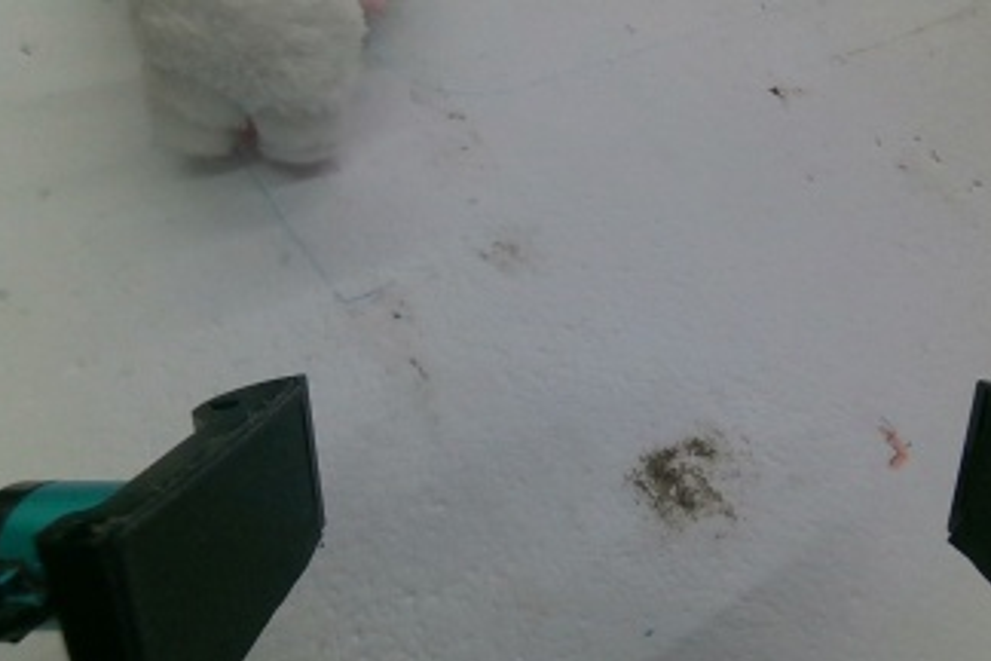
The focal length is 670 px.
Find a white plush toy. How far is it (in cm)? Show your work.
Position in the image: (252, 59)
Edge pixels: (148, 82), (350, 82)
Span in the image = 350 - 148 = 202 px
Actual span ~ 4.4 cm
Distance = focal length * actual span / span in the image = 670 * 4.4 / 202 = 14.6 cm
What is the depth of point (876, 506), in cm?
15.2
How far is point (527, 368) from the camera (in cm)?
15.7
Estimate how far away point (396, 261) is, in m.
0.168
